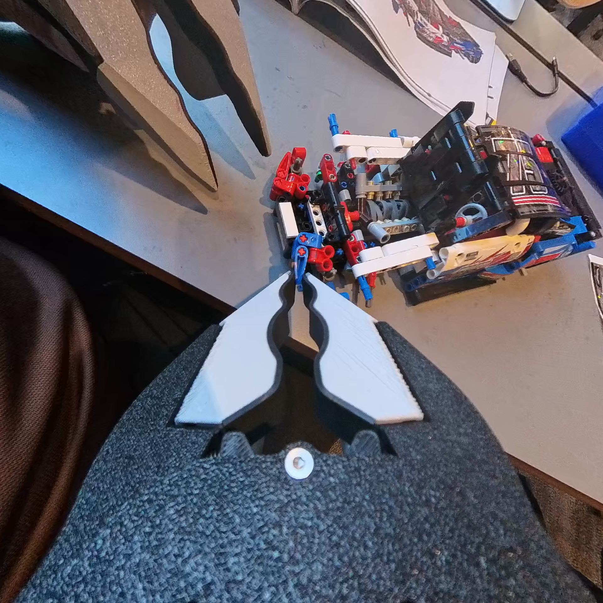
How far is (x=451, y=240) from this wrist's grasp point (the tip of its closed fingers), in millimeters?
109

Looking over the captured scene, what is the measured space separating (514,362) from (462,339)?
5.8 cm

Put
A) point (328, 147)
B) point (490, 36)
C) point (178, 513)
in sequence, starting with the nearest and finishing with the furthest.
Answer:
point (178, 513)
point (328, 147)
point (490, 36)

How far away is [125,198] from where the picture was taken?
0.162 meters

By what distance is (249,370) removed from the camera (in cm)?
7.7

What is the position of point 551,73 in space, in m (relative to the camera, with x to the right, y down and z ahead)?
(0.396, -0.362, 0.401)

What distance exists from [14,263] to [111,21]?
5.56 inches

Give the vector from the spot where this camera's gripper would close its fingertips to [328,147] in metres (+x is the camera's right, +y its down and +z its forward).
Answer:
(0.025, -0.123, 0.072)

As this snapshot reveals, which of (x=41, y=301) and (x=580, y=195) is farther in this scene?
(x=580, y=195)

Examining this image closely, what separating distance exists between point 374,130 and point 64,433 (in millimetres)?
325

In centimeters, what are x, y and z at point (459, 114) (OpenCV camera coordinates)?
(8.4, -9.9, 13.4)

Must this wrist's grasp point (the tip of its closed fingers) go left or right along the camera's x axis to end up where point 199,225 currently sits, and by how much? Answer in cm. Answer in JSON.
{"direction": "left", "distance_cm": 6.9}

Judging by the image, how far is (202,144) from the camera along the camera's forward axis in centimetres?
13.2

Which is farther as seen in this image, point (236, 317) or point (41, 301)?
point (41, 301)

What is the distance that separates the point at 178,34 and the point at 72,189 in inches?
4.25

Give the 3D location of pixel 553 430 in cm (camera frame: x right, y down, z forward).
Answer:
(21.7, 11.1, 21.8)

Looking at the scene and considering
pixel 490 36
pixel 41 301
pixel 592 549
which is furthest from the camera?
pixel 592 549

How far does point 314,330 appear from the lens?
0.112 m

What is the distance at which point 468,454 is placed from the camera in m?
0.057

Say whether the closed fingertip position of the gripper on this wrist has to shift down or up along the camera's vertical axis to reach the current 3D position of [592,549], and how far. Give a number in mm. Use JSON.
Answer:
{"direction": "down", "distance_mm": 988}

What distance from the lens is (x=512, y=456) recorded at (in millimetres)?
201

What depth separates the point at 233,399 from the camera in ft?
0.225

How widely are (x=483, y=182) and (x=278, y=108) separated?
17.7 cm

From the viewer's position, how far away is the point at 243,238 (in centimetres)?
17.9

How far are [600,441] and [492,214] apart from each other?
0.248m

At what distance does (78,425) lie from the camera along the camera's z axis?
138 mm

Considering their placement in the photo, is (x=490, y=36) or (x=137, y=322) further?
(x=490, y=36)
